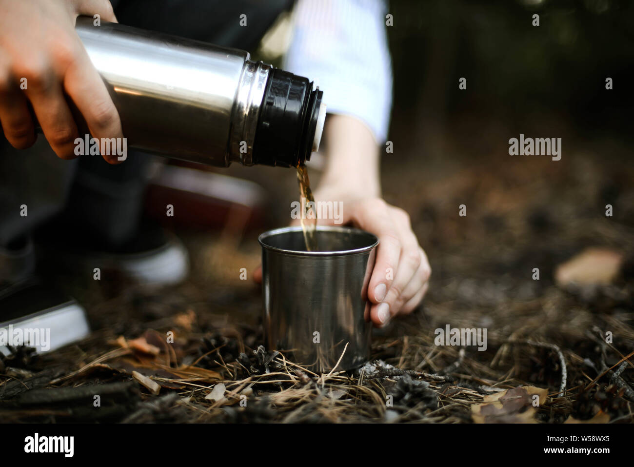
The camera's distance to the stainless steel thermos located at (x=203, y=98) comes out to 338 mm.
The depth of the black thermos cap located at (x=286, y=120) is 334 mm.
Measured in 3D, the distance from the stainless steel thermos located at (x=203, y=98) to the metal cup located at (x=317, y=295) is 130 mm.
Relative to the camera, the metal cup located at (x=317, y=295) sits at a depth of 335 mm.
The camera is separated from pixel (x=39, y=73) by 305 mm.
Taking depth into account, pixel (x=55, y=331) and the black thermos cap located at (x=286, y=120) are 217 mm apart.
